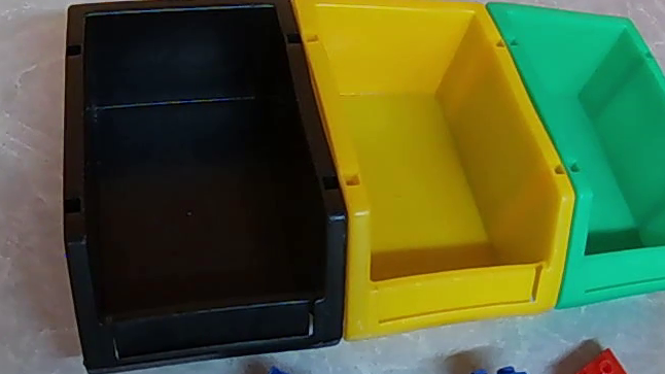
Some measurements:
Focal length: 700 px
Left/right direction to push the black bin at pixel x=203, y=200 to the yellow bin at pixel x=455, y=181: right.
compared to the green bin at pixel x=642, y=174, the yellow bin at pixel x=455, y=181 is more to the left in this shot.
